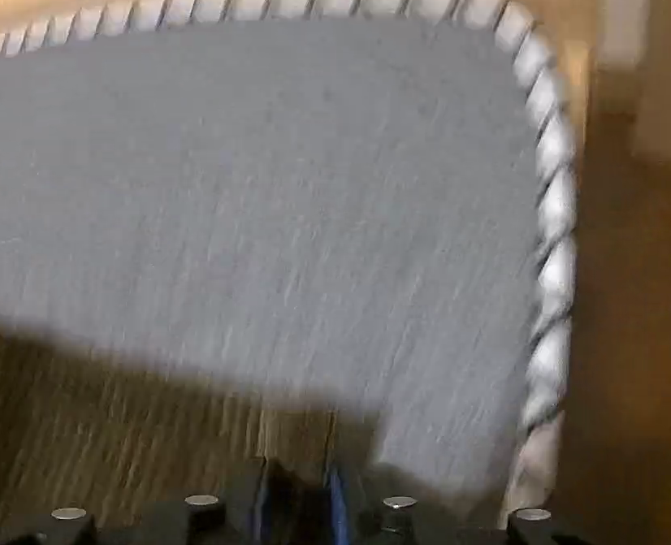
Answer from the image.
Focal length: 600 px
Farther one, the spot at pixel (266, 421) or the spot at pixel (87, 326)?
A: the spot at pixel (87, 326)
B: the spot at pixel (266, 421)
A

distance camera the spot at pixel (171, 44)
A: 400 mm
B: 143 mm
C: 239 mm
A

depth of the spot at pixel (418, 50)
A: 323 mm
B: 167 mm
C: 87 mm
A

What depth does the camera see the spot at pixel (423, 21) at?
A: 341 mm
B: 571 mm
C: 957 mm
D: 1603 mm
A

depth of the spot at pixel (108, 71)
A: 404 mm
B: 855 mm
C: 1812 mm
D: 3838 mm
A

